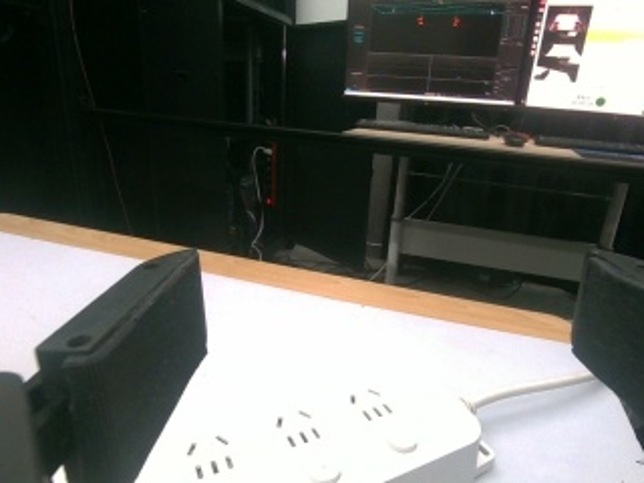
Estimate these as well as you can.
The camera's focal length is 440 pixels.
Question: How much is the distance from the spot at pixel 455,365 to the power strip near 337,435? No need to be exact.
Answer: The distance is about 151 millimeters.

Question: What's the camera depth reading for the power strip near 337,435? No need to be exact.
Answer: The power strip near 337,435 sits about 214 millimeters away.

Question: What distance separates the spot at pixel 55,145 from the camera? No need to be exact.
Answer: 1338 millimeters or so.

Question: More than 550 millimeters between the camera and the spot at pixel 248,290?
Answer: no

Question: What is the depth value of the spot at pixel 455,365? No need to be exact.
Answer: 331 millimeters or so.

